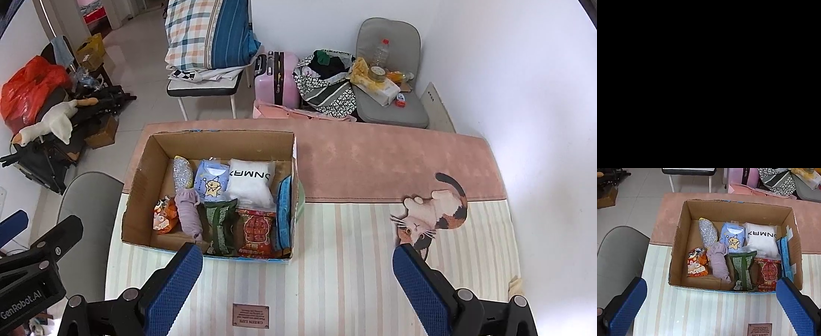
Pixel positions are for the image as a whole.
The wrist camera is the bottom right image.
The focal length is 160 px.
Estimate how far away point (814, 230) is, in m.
0.517
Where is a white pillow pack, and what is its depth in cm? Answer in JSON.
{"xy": [761, 237], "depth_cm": 44.3}
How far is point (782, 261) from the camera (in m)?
0.420
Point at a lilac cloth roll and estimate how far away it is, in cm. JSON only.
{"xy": [718, 262], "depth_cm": 42.3}
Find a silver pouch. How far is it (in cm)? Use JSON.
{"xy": [707, 232], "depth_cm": 48.0}
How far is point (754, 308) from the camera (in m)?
0.408
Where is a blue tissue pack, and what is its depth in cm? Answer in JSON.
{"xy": [732, 236], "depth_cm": 48.5}
